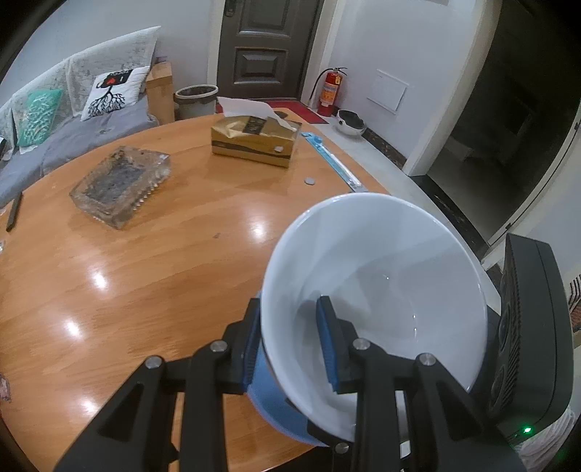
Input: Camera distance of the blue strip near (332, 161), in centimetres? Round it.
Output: 45 cm.
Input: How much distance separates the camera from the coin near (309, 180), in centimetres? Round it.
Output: 40 cm.
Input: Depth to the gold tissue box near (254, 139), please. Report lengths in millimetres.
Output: 362 mm.
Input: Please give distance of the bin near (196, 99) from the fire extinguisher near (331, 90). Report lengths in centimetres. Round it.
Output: 122 cm.
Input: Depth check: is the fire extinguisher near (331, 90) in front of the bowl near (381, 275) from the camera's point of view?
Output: Nope.
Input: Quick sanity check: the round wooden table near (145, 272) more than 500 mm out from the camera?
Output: Nope.
